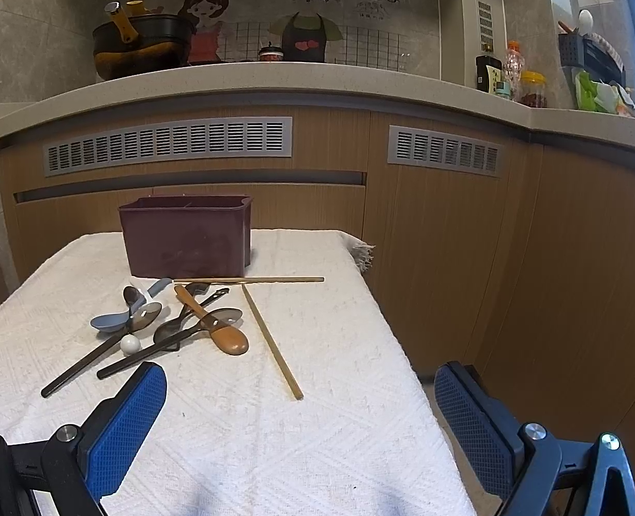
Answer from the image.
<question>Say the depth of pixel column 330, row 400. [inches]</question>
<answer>~9.4 inches.</answer>
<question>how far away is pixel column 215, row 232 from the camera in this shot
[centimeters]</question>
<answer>~38.9 centimeters.</answer>
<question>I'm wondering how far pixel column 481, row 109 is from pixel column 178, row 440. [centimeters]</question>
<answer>~73.7 centimeters.</answer>
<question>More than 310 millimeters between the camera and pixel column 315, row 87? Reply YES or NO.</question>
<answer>YES.</answer>
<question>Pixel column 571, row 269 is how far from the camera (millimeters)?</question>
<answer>~518 millimeters.</answer>
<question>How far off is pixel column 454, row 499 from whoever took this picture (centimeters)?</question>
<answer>~14.9 centimeters.</answer>
